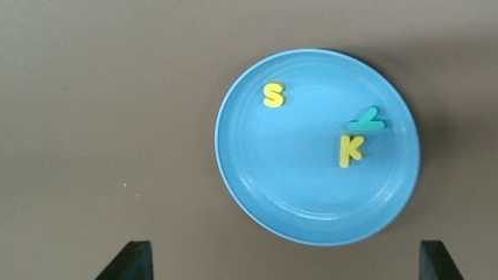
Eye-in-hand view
- What's the camera depth reading for the blue plate seen at [280, 156]?
- approximately 0.455 metres
- Is the blue plate seen at [280, 156] more than 0.4 metres in width?
- nope
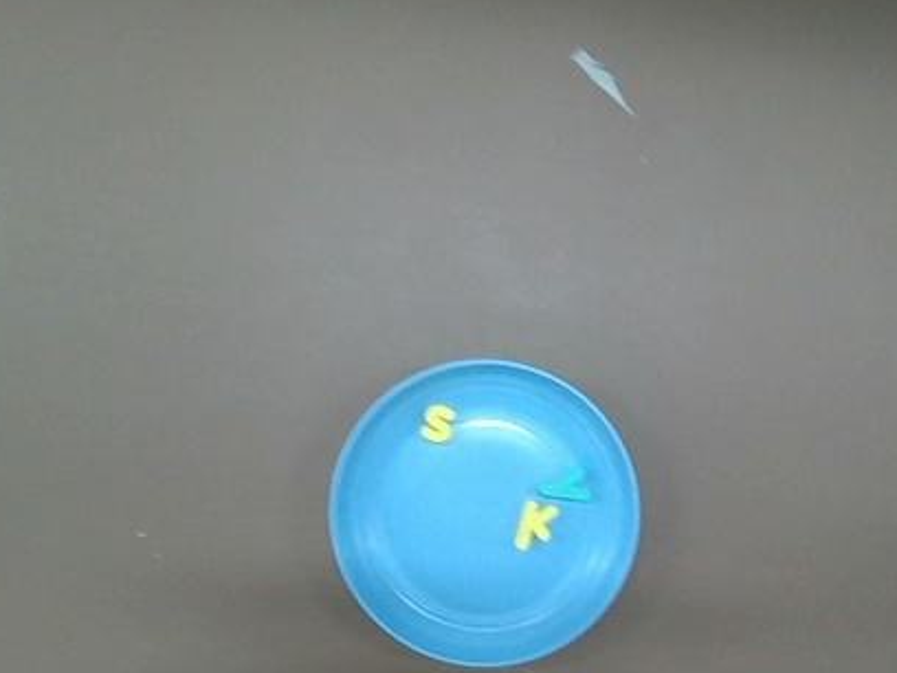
- What's the camera depth reading for the blue plate seen at [486, 495]?
- approximately 0.563 metres
